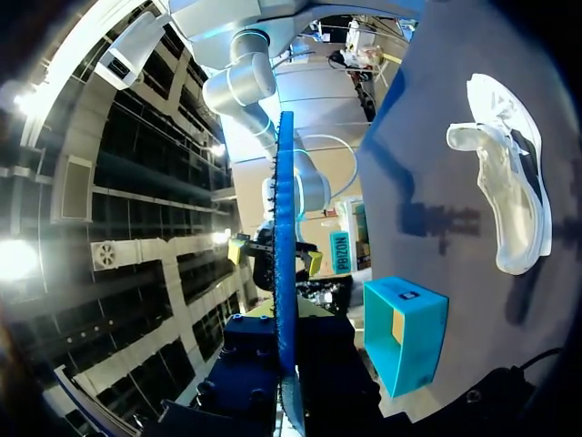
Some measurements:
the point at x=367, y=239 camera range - 1.860 metres
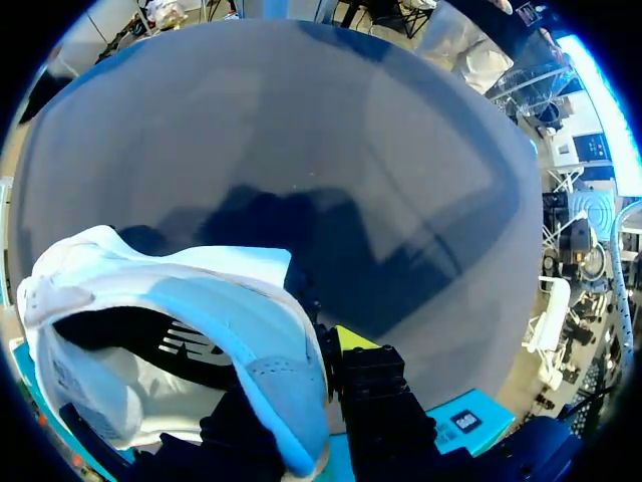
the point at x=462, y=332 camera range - 0.267 metres
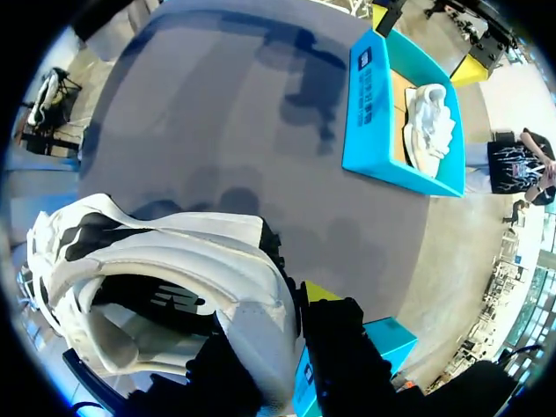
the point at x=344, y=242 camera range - 0.379 metres
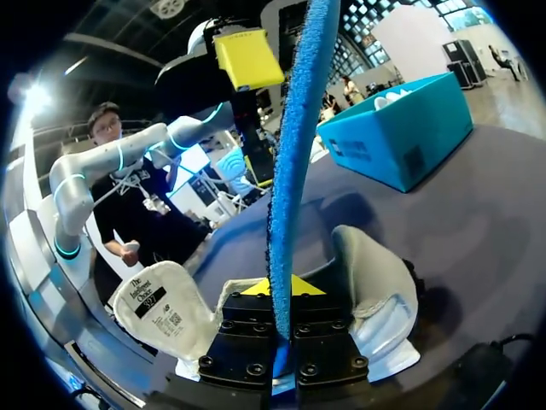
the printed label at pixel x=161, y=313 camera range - 0.104 metres
